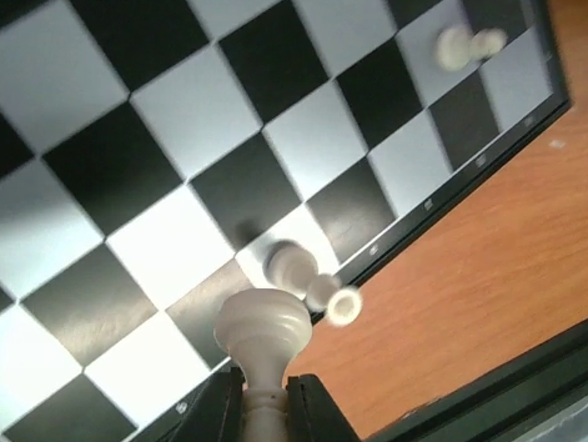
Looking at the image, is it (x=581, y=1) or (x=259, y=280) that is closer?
(x=259, y=280)

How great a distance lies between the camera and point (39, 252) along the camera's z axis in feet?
0.461

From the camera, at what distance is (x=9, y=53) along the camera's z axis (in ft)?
0.413

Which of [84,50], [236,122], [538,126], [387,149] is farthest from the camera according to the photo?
[538,126]

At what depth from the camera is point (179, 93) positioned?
0.489ft

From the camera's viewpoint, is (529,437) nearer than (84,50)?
No

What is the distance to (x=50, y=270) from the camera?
0.468 feet

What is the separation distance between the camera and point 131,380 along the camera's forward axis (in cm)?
16.2

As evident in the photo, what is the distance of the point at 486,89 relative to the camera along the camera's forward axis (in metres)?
0.207

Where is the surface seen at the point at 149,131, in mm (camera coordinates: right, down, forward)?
(-45, -27, 148)

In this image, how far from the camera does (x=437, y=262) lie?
24.0cm

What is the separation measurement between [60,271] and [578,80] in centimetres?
25.8

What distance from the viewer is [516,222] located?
0.259m

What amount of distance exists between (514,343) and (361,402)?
0.338 ft

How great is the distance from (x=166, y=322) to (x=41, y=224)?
0.171 ft

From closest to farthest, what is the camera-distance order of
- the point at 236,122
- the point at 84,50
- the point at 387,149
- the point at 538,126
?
the point at 84,50, the point at 236,122, the point at 387,149, the point at 538,126

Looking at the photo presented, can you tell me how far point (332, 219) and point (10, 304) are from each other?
0.112 metres

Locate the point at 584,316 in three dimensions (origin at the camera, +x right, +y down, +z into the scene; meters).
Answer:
(0.176, 0.058, 0.307)

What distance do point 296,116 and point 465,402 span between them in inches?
7.72

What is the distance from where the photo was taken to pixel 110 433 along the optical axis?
16.3 cm

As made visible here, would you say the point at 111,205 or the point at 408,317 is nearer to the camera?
the point at 111,205

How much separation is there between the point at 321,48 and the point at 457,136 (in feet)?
0.239

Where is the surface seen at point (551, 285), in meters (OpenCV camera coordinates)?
(0.145, 0.036, 0.284)
